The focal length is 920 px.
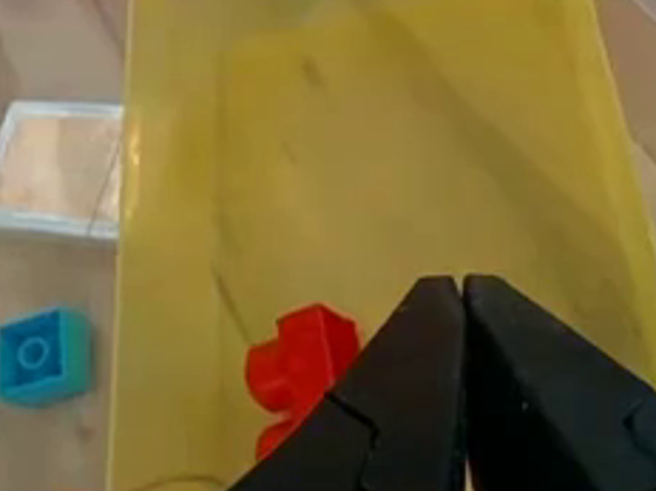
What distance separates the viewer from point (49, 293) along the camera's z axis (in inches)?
17.20

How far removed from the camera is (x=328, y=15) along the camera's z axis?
442 mm

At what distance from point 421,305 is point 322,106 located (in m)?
0.336

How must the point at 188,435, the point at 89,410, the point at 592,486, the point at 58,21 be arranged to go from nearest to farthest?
the point at 592,486, the point at 188,435, the point at 89,410, the point at 58,21

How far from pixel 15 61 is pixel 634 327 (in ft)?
1.162

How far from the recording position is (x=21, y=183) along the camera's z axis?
0.456 meters

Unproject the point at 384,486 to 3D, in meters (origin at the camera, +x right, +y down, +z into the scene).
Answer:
(0.004, 0.016, 0.062)

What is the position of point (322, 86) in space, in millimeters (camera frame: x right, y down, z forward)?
(-2, -74, 429)

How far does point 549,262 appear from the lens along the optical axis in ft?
1.176

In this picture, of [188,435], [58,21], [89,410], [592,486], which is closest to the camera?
[592,486]

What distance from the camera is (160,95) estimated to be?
41.9cm

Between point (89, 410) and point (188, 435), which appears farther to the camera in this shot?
point (89, 410)

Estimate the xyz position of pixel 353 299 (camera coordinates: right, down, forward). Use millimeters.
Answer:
(11, 21, 382)

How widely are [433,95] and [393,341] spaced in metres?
0.332

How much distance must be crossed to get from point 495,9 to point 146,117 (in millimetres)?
163

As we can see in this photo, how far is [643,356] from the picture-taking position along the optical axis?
0.331 meters

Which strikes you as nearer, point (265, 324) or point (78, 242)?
point (265, 324)

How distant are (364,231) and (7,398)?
6.55 inches

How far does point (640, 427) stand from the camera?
6.9 centimetres

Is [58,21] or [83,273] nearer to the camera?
[83,273]

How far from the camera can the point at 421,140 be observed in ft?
1.313

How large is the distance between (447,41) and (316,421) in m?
0.364

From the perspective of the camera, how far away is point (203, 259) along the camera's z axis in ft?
1.345
